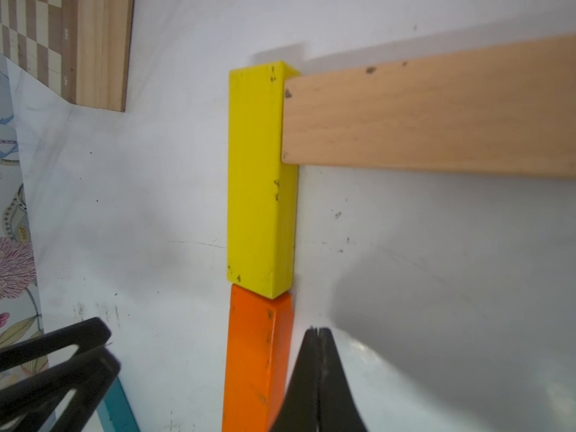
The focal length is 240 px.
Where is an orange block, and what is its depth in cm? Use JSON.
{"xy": [260, 318], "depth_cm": 10.4}
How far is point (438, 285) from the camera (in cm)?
8.2
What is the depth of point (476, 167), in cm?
6.3
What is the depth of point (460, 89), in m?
0.063
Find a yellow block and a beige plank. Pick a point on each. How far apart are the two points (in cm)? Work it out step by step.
Yellow block: at (263, 180), depth ≈ 9.6 cm
Beige plank: at (524, 108), depth ≈ 5.7 cm
Gap across the image ≈ 7.1 cm
Depth gap = 9.6 − 5.7 = 3.9 cm
Distance = √(gap across the image² + depth gap²) = √(7.1² + 3.9²) = 8.1 cm
